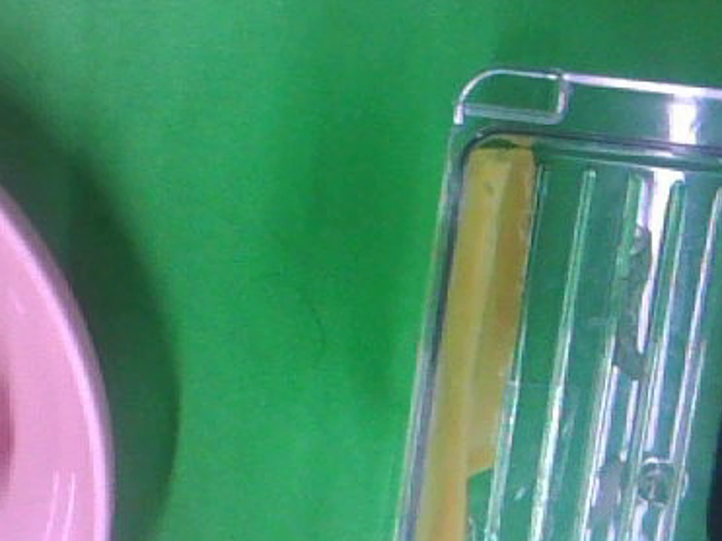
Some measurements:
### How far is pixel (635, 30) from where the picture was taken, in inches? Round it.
9 in or so.

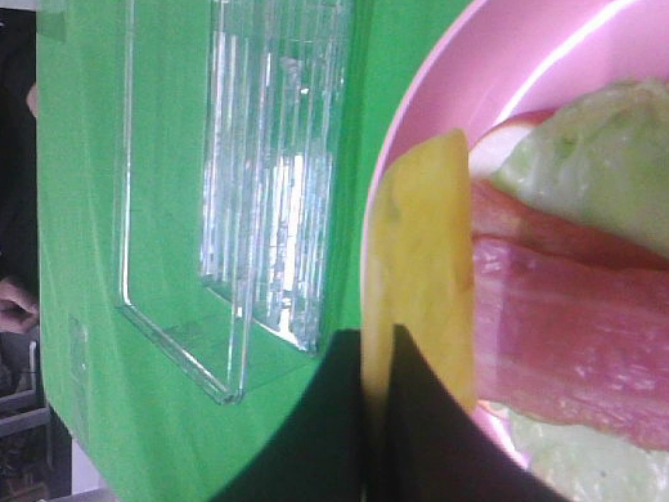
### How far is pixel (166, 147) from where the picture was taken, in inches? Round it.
16 in or so.

